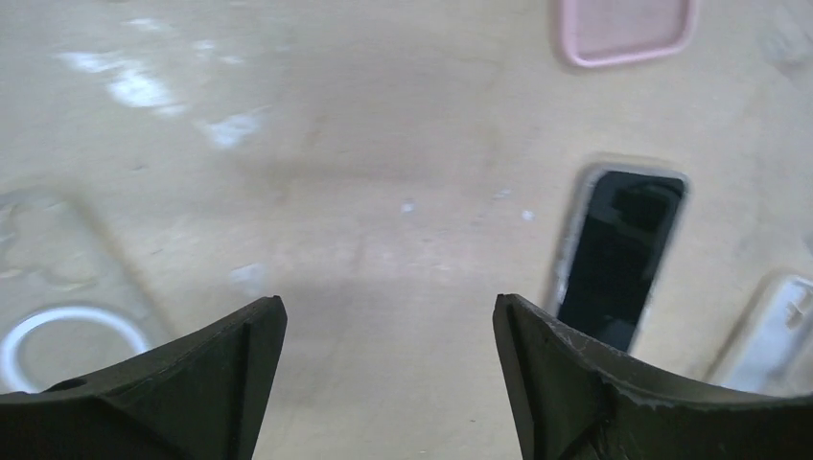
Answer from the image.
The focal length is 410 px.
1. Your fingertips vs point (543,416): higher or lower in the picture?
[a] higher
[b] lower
a
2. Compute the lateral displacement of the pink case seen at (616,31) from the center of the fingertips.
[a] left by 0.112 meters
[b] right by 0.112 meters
b
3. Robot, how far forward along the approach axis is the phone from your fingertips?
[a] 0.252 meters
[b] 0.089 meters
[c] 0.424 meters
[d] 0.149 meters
b
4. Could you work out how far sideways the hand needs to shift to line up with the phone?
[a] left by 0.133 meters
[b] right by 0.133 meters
b
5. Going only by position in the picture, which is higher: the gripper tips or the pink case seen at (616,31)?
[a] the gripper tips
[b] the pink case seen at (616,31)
b
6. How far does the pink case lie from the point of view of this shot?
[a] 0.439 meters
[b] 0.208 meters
b
